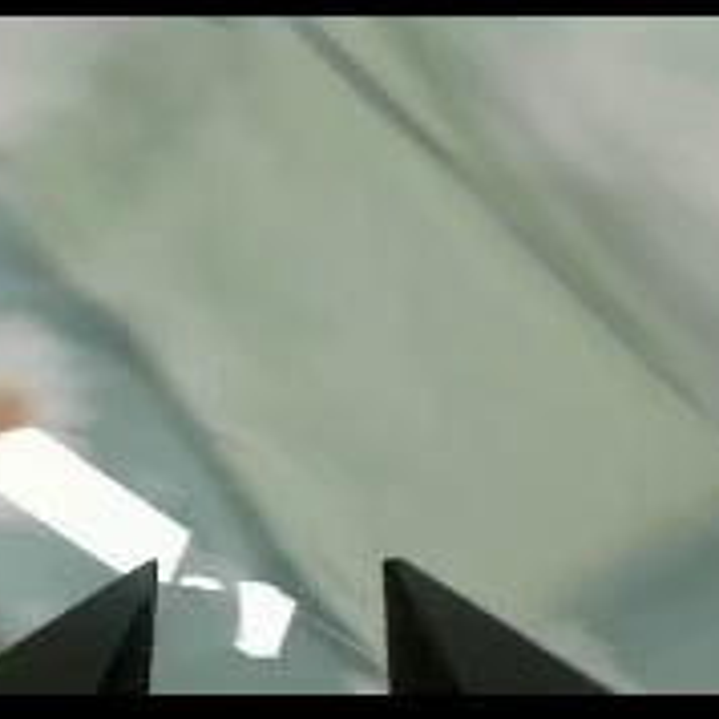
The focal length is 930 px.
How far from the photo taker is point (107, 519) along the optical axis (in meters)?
0.480

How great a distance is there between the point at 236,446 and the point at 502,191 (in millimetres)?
169

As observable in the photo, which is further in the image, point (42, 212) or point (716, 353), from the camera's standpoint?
point (42, 212)

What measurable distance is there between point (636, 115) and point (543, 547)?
0.154 meters

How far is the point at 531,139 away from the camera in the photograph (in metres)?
0.338

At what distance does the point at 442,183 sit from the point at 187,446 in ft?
0.584

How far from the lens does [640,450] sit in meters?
0.327

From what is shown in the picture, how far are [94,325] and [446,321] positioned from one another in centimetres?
20.5

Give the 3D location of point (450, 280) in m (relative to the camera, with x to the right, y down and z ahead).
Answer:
(0.034, -0.030, 0.360)

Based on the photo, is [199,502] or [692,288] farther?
[199,502]

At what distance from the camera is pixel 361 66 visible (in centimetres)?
37.5

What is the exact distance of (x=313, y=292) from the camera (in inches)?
15.56

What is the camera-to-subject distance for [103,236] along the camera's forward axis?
466 millimetres

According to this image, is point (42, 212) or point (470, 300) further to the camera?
point (42, 212)

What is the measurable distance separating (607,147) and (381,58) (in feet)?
0.324

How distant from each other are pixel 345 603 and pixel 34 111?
12.09 inches

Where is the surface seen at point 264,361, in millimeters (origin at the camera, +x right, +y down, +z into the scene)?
(-42, 1, 413)

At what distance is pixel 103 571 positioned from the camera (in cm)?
48.7

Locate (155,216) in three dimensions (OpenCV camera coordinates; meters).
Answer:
(-0.099, -0.070, 0.444)

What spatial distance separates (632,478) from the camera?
32.9 cm

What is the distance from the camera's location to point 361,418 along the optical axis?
387mm
